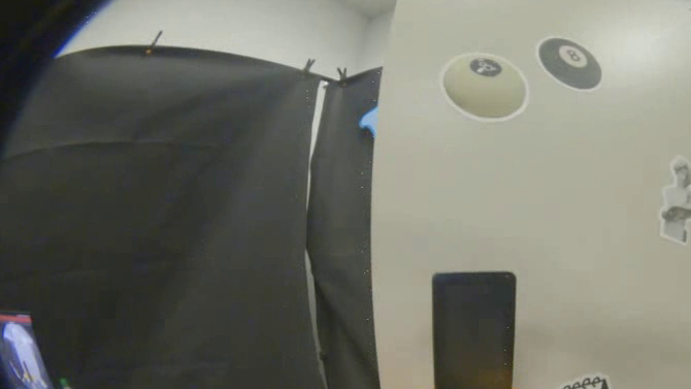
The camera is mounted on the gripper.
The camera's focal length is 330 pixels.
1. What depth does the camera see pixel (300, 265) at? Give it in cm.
105.6 cm
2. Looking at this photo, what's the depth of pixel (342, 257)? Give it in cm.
102.9 cm
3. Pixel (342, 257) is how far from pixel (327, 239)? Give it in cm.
9.1 cm
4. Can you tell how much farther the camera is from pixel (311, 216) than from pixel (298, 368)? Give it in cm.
19.5 cm
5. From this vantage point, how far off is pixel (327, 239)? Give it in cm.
107.9 cm
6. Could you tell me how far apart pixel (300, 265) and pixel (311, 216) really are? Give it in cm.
19.4 cm
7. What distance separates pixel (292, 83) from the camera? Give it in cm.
116.4 cm
